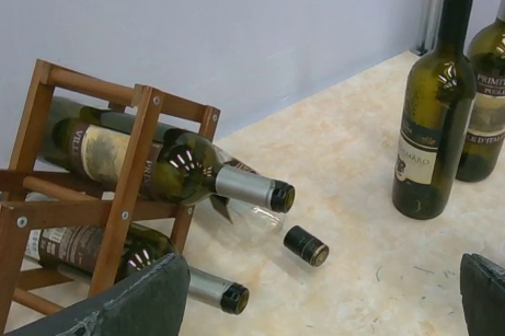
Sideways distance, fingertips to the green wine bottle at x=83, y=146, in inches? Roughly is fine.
left by 9 inches
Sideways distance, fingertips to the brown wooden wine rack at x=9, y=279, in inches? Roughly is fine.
left by 8 inches
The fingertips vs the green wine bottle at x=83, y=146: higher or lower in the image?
lower
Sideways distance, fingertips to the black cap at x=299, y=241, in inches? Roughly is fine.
left by 1 inch
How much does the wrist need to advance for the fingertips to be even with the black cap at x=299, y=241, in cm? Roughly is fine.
23 centimetres
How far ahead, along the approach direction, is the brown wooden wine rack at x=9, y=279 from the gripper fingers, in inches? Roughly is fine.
3 inches
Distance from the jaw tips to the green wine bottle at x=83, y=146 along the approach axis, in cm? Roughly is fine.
26 centimetres
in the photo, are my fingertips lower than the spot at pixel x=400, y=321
no
